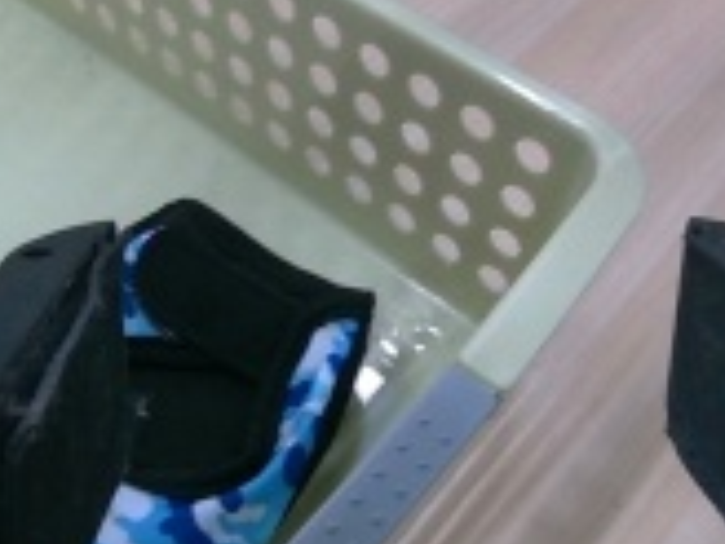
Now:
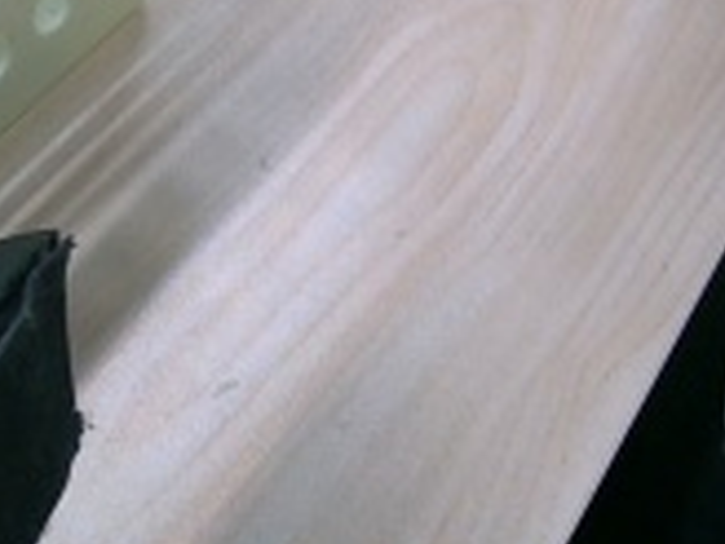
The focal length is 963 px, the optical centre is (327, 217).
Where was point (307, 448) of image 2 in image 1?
out of view
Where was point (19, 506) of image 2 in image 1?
on the gripper
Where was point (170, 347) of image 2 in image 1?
out of view
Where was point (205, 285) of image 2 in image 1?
out of view
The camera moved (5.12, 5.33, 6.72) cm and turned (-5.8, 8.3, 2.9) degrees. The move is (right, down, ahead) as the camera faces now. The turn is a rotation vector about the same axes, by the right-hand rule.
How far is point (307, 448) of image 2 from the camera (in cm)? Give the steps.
Match in image 1: out of view, so can't triangulate
Estimated depth ≈ 15.6 cm
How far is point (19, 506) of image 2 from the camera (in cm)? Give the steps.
Match in image 1: it moves with the camera, so can't triangulate
Estimated depth ≈ 8.1 cm
